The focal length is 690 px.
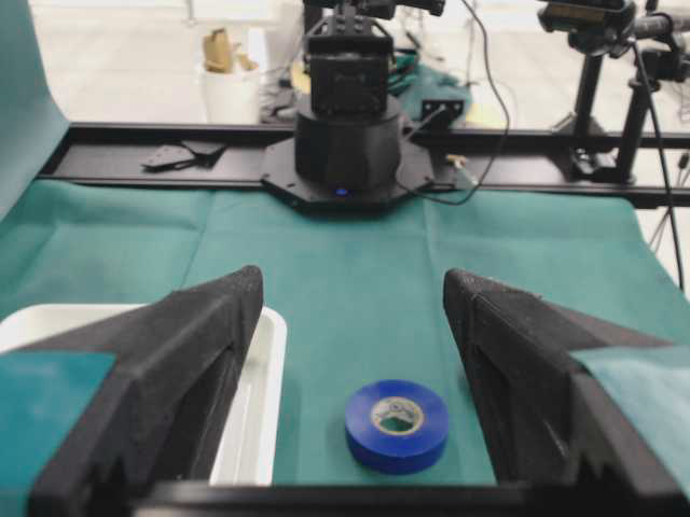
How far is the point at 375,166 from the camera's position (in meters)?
0.80

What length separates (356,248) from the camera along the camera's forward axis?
2.376ft

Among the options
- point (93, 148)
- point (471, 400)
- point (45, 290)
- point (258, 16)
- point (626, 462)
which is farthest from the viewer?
point (258, 16)

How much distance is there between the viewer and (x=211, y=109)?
264.8 cm

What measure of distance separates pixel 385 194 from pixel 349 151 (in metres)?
0.07

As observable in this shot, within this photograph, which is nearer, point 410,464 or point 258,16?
point 410,464

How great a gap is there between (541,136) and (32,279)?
0.68 meters

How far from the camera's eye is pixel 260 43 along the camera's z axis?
3.60 m

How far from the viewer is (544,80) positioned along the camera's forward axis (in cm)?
329.7

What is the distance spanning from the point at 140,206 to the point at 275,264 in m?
0.20

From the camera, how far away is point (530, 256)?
0.72 m

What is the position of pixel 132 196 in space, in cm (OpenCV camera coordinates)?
(-24.0, -6.9, 81.7)

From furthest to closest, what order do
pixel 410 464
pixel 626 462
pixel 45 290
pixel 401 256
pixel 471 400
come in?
pixel 401 256
pixel 45 290
pixel 471 400
pixel 410 464
pixel 626 462

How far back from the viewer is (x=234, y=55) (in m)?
2.88

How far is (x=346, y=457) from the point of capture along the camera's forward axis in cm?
48.1

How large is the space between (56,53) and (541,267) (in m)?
3.84

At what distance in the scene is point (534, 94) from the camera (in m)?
3.12

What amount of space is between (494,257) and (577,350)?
24.46 inches

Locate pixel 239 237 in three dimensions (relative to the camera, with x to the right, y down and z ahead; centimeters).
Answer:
(-10.1, -1.8, 74.2)

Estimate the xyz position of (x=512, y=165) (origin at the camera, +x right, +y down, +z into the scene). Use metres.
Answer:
(0.238, -0.119, 0.912)

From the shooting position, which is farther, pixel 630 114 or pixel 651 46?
pixel 630 114

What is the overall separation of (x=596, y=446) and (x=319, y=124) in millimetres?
706

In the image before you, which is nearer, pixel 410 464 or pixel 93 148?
pixel 410 464
